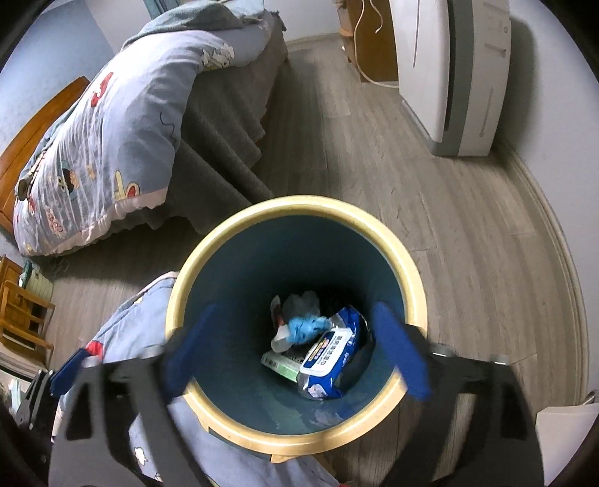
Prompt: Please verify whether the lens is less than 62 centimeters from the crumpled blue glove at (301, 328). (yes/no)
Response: yes

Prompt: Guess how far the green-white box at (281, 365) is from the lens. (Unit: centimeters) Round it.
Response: 34

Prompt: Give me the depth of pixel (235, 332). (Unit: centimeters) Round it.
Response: 32

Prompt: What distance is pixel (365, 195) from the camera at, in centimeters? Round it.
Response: 57

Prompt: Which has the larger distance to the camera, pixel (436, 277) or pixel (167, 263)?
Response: pixel (167, 263)

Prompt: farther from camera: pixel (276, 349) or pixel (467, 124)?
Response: pixel (467, 124)

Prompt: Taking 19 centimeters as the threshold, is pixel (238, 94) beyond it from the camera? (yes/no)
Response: yes

